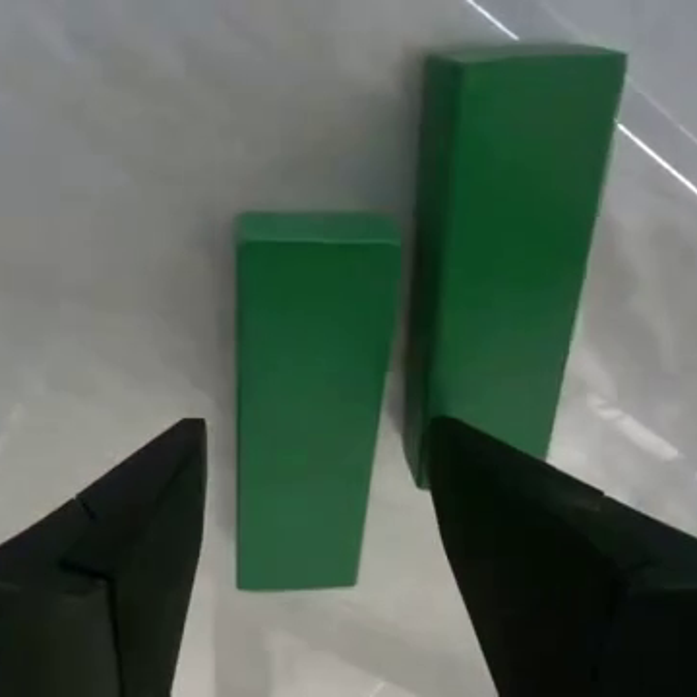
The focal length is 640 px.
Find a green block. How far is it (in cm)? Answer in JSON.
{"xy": [318, 258], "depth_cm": 9.8}
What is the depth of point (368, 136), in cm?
10.4
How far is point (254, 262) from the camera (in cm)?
9.7
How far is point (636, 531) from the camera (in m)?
0.068
